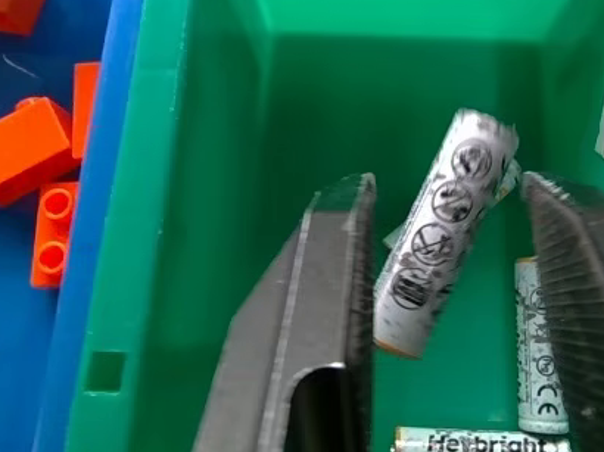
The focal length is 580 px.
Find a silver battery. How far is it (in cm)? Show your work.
Position in the image: (479, 147)
Edges: (384, 348), (492, 118)
Size in the image = sqrt((492 - 384)^2 + (348 - 118)^2) = 254 px
Real size: about 5.6 cm
Depth = focal length * real size / size in the image = 580 * 5.6 / 254 = 12.8 cm
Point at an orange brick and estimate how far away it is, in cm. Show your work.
Position in the image: (8, 156)
Edges: (1, 120), (37, 188)
Size in the image = sqrt((37 - 1)^2 + (188 - 120)^2) = 77 px
Real size: about 2.4 cm
Depth = focal length * real size / size in the image = 580 * 2.4 / 77 = 18.1 cm
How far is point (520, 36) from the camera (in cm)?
19.8
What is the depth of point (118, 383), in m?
0.101
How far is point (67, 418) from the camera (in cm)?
10.6
